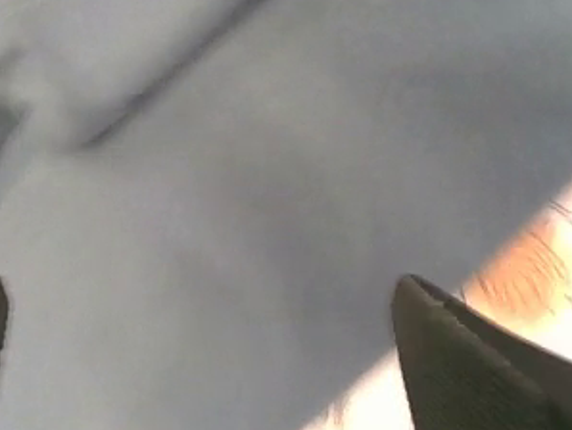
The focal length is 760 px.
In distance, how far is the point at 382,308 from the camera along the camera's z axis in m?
0.207

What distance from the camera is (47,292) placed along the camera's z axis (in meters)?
0.242

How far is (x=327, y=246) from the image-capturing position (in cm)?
21.1

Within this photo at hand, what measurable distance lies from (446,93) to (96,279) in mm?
119

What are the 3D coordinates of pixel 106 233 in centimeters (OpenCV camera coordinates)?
(-5.7, 0.6, 23.4)

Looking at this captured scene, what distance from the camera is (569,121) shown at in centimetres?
19.1

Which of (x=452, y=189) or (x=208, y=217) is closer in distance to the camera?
(x=452, y=189)

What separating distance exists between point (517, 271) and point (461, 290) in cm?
1.4

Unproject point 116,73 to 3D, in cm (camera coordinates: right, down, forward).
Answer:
(-5.3, -4.4, 23.1)

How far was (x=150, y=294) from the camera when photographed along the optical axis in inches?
9.05

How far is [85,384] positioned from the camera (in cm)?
23.8

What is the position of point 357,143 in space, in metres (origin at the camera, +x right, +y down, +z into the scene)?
(0.019, -0.020, 0.208)

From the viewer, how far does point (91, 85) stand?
234mm

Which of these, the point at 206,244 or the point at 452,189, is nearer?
the point at 452,189

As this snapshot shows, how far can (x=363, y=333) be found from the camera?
0.209 metres

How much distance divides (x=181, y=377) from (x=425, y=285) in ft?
0.348

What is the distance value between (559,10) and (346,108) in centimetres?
5.7

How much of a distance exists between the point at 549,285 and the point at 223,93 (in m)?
0.102

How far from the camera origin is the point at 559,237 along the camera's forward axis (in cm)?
19.3

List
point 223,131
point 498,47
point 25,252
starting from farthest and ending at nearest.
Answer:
point 25,252 > point 223,131 > point 498,47

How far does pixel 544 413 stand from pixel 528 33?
129 millimetres

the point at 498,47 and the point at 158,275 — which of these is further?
the point at 158,275

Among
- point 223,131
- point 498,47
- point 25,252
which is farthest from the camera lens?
point 25,252
